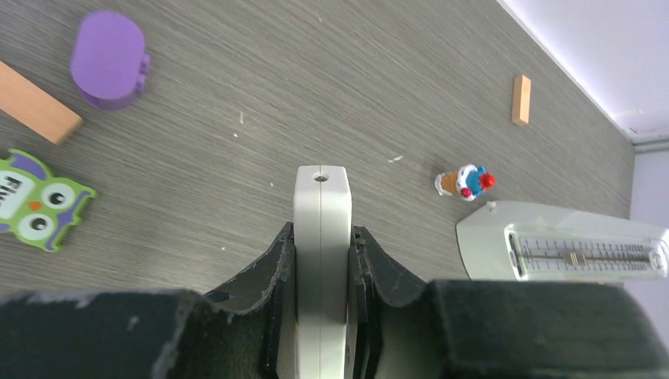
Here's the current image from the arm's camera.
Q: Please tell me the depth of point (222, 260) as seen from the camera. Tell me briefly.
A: Looks like 11.7 in.
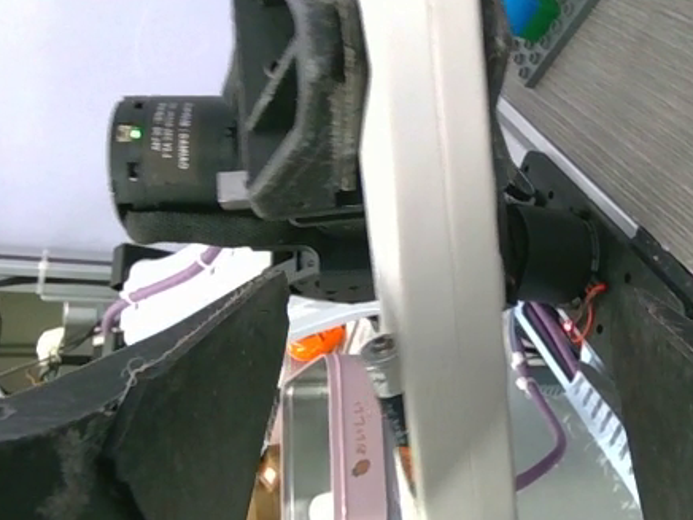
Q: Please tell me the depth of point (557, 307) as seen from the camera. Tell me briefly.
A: Looks like 17.5 in.
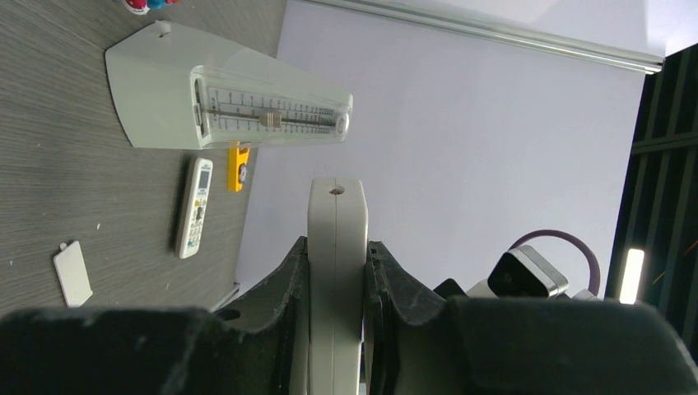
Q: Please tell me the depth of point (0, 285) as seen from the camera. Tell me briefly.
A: Looks like 8.8 in.
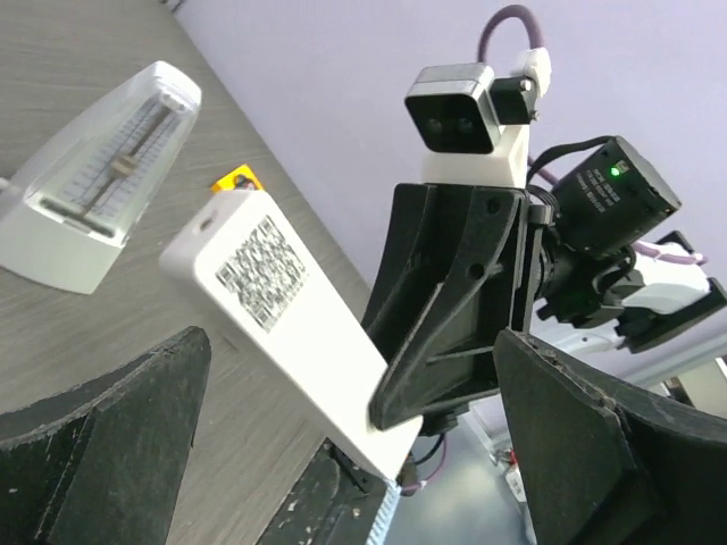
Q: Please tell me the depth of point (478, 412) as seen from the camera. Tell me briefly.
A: Looks like 36.3 in.
